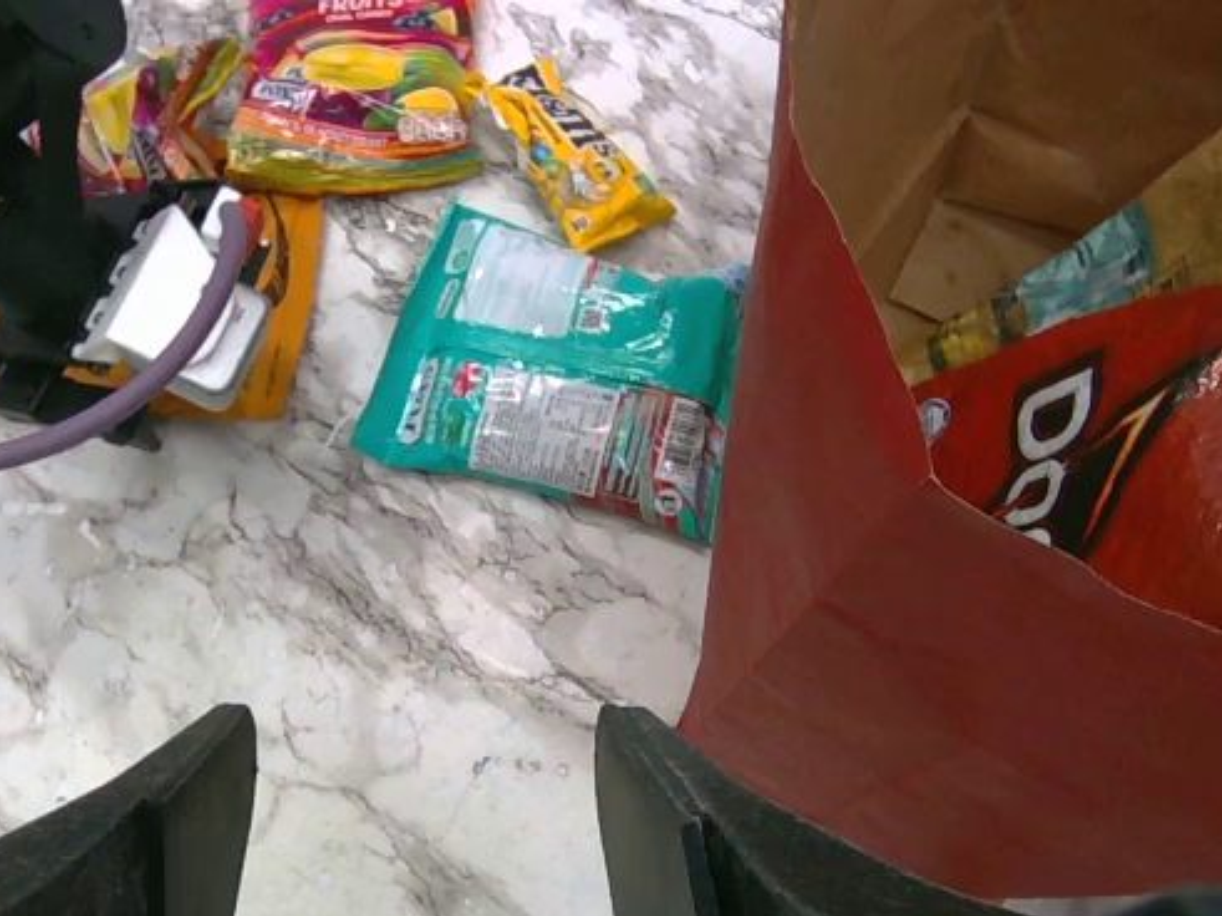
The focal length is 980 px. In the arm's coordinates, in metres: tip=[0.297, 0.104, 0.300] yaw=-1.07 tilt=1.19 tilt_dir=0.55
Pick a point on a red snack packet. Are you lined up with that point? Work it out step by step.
Red snack packet: at (1103, 434)
Spot straight below the gripper: (528, 843)
Gap right in the picture ≈ 0.178 m
Gap up in the picture ≈ 0.101 m
Picture right, in the arm's axes = (cos(yaw), sin(yaw)) = (cos(-1.07), sin(-1.07)) = (0.480, -0.877)
Picture up, in the arm's axes = (-sin(yaw), cos(yaw)) = (0.877, 0.480)
Move = gap right × picture right + gap up × picture up = 0.178 × (0.480, -0.877) + 0.101 × (0.877, 0.480) = (0.174, -0.108) m
Goal = tip + move = (0.297, 0.104) + (0.174, -0.108) = (0.471, -0.004) m
Distance to move = √(0.174² + (-0.108)²) = 0.205 m
Lined up (within 0.02 m)? 0.205 ≥ 0.02, so no
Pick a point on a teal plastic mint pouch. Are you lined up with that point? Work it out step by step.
Teal plastic mint pouch: at (546, 372)
Spot straight below the gripper: (528, 843)
Gap right in the picture ≈ 0.016 m
Gap up in the picture ≈ 0.204 m
Picture right, in the arm's axes = (cos(yaw), sin(yaw)) = (cos(-1.07), sin(-1.07)) = (0.480, -0.877)
Picture up, in the arm's axes = (-sin(yaw), cos(yaw)) = (0.877, 0.480)
Move = gap right × picture right + gap up × picture up = 0.016 × (0.480, -0.877) + 0.204 × (0.877, 0.480) = (0.187, 0.084) m
Goal = tip + move = (0.297, 0.104) + (0.187, 0.084) = (0.484, 0.188) m
Distance to move = √(0.187² + 0.084²) = 0.205 m
Lined up (within 0.02 m)? 0.205 ≥ 0.02, so no
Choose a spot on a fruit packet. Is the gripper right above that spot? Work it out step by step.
Fruit packet: at (362, 88)
Spot straight below the gripper: (528, 843)
Gap right in the picture ≈ -0.071 m
Gap up in the picture ≈ 0.372 m
Picture right, in the arm's axes = (cos(yaw), sin(yaw)) = (cos(-1.07), sin(-1.07)) = (0.480, -0.877)
Picture up, in the arm's axes = (-sin(yaw), cos(yaw)) = (0.877, 0.480)
Move = gap right × picture right + gap up × picture up = -0.071 × (0.480, -0.877) + 0.372 × (0.877, 0.480) = (0.292, 0.241) m
Goal = tip + move = (0.297, 0.104) + (0.292, 0.241) = (0.589, 0.345) m
Distance to move = √(0.292² + 0.241²) = 0.379 m
Lined up (within 0.02 m)? 0.379 ≥ 0.02, so no
